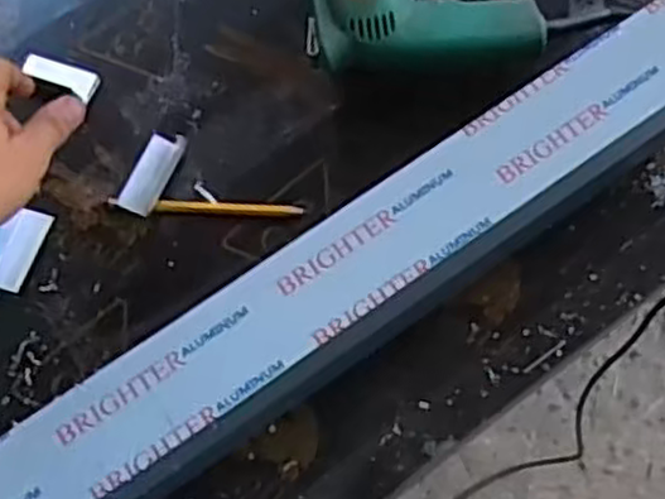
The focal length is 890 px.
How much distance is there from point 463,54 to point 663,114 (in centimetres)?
14.0

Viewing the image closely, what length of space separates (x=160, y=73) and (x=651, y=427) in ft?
3.106

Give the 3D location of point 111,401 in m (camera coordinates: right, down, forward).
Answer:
(-0.127, 0.088, 0.531)

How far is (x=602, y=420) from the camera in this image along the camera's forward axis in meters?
1.305

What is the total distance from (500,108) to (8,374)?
0.370 meters

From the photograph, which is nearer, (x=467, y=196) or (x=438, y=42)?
(x=467, y=196)

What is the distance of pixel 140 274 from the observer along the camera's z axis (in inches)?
24.65

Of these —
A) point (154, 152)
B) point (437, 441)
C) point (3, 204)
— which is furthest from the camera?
point (154, 152)

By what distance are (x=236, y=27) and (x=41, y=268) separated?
0.739 ft

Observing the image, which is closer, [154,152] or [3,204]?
[3,204]

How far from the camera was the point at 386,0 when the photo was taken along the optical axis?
60.7cm

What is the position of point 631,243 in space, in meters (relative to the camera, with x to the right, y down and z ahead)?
(0.206, -0.004, 0.600)

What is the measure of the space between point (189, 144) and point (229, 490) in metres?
0.246

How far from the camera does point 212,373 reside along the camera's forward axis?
53.1 centimetres

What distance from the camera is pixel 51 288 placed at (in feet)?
2.068

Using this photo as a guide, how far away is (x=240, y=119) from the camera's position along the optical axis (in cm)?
65.8

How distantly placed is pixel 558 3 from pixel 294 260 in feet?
0.979

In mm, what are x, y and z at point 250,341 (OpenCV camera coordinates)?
(-48, 54, 534)

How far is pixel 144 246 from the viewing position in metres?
0.631

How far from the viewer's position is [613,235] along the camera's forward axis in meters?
0.602

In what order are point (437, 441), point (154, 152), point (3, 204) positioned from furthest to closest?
1. point (154, 152)
2. point (437, 441)
3. point (3, 204)

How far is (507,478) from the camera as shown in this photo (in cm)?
129.2

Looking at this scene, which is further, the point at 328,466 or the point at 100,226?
the point at 100,226
